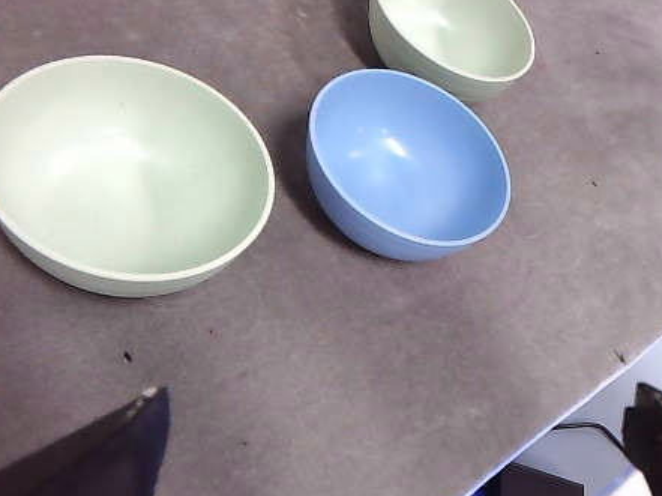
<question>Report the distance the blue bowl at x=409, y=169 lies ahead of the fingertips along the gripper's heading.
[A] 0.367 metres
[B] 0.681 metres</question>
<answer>A</answer>
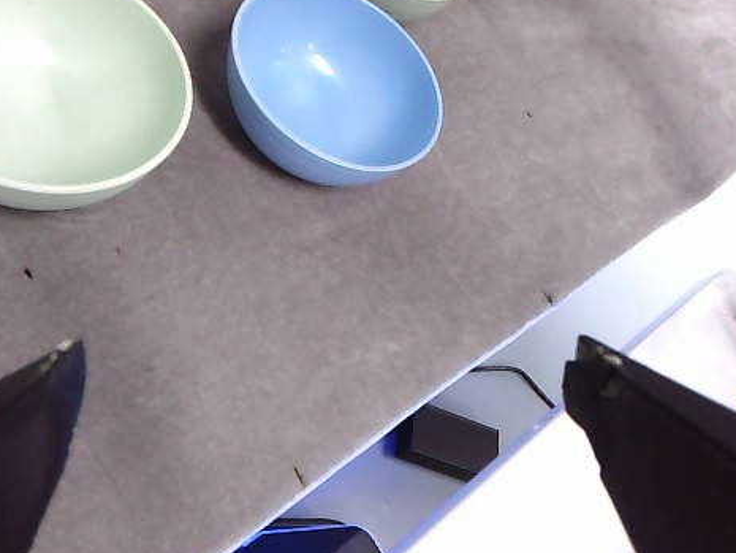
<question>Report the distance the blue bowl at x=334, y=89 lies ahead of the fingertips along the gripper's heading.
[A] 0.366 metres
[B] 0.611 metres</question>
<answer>A</answer>
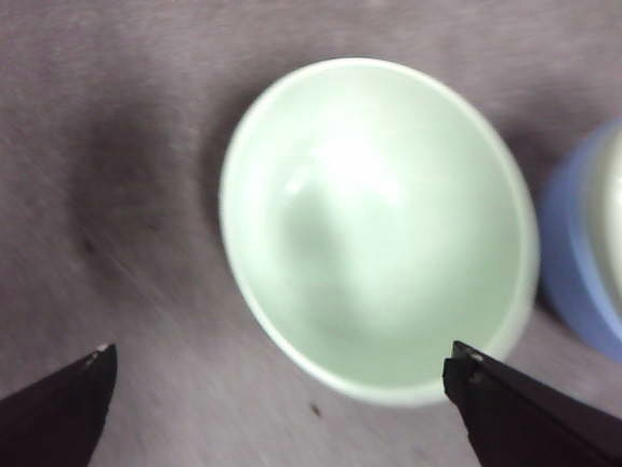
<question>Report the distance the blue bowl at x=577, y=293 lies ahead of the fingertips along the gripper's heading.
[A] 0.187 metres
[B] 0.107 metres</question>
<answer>B</answer>
